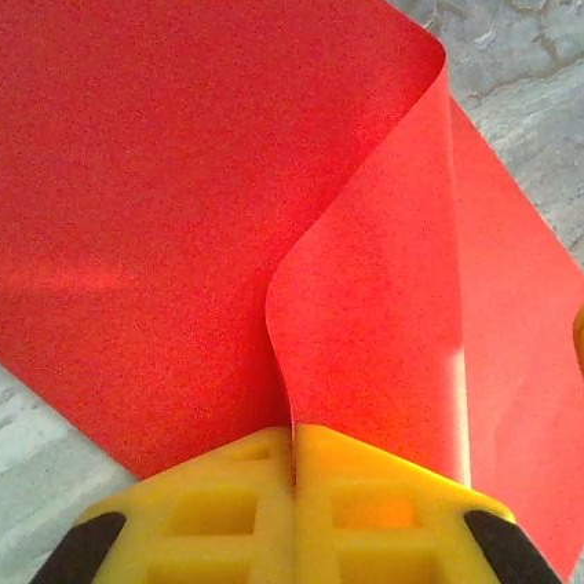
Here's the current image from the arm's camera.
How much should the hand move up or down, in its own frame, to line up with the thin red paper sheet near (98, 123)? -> up: 2.1 inches
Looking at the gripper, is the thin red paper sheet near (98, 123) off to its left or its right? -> left
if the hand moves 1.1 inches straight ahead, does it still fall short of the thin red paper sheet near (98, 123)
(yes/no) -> no
